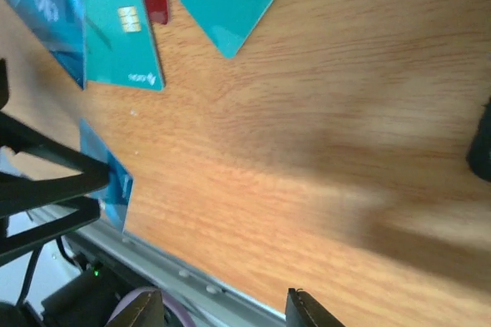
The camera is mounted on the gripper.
Is the blue card near (x=114, y=198) the wrong answer to 'which is more to the left in this image, the blue card near (x=114, y=198) or the teal card near (x=227, y=17)?'
Options: yes | no
no

Which half of the photo would a careless crop have to discard to lose the dark red card near (x=156, y=13), left or right?
Options: left | right
left

If the two objects were actually the same size, which would look bigger in the image, the blue card near (x=114, y=198) or the teal card near (x=227, y=17)?
Options: the teal card | the blue card
the teal card

If you reflected this image in a mirror held along its side edge, would the reflection show the blue card near (x=114, y=198) to the right or left of the teal card near (x=227, y=17)?
Options: left | right
right

A graduated filter darkens the photo progressively toward its top edge. Which of the blue card near (x=114, y=198) or the teal card near (x=227, y=17) gets darkened more?
Options: the teal card | the blue card
the teal card

